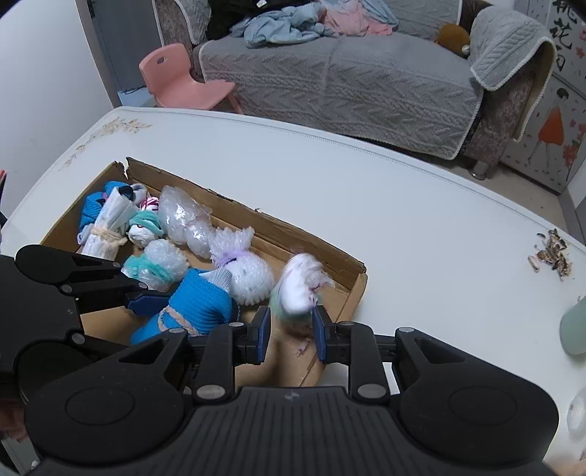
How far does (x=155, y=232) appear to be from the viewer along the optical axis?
0.789 feet

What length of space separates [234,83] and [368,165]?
0.914 meters

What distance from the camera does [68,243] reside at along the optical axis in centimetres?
24.3

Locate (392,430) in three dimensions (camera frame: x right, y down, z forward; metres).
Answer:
(0.020, 0.036, 0.043)

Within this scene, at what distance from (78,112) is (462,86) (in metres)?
1.613

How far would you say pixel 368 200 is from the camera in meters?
0.279

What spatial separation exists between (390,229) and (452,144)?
830mm

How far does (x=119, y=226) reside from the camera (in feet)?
0.744

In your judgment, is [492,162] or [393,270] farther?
[492,162]

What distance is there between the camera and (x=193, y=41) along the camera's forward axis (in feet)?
2.834

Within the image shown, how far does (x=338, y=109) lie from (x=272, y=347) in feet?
3.132

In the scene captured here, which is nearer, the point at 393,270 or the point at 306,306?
the point at 306,306

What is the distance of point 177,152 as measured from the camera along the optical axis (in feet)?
1.129

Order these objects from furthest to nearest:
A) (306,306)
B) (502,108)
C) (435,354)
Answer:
(502,108) → (306,306) → (435,354)

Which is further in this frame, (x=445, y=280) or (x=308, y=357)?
(x=445, y=280)

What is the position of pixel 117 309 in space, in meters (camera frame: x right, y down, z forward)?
(-0.166, 0.055, 0.219)

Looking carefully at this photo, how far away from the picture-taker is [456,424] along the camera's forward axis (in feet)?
0.132

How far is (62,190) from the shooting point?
331mm

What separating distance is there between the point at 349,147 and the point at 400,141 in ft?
2.393

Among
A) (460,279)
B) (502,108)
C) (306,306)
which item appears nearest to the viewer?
(306,306)

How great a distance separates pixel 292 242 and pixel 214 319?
9.1 cm

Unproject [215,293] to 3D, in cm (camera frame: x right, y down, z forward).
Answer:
(-4.7, 2.6, 16.3)

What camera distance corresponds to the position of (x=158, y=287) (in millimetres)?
198
